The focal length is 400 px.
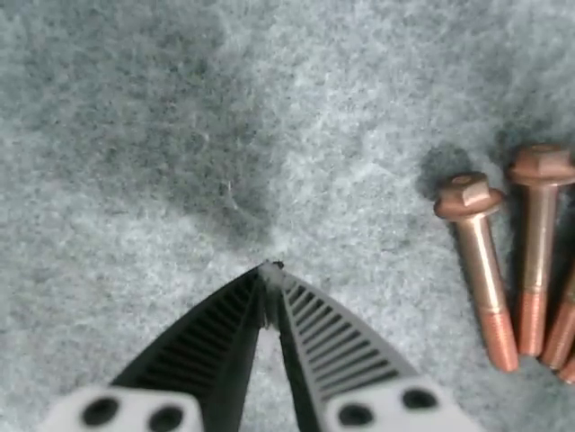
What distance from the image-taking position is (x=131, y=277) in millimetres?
145

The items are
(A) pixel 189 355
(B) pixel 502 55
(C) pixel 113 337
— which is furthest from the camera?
(C) pixel 113 337

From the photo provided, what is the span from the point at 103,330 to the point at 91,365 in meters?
0.02

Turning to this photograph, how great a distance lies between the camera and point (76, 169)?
13.6cm

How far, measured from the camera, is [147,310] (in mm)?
148

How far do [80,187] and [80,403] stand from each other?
0.280 feet

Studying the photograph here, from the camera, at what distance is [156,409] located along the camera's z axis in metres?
0.07

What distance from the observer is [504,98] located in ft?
0.41

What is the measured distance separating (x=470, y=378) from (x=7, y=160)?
0.18 metres

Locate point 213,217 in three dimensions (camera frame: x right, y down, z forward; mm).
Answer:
(-25, 0, 138)

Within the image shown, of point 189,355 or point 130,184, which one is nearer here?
point 189,355

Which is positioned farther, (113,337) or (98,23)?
(113,337)

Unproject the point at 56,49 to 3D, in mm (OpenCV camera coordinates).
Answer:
(-72, -52, 127)

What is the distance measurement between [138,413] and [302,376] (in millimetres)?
34

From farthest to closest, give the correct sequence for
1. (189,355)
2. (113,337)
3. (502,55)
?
(113,337) > (502,55) > (189,355)

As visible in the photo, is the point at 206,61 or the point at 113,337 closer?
the point at 206,61

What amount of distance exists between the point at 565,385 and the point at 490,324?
47 mm

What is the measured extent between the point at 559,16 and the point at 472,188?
5.7cm

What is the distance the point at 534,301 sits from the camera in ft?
0.44

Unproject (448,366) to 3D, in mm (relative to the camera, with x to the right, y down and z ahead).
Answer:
(60, 56, 151)

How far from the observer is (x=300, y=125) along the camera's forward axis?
0.13 meters

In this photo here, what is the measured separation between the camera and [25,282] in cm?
14.8

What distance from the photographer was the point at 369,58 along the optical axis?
123 millimetres
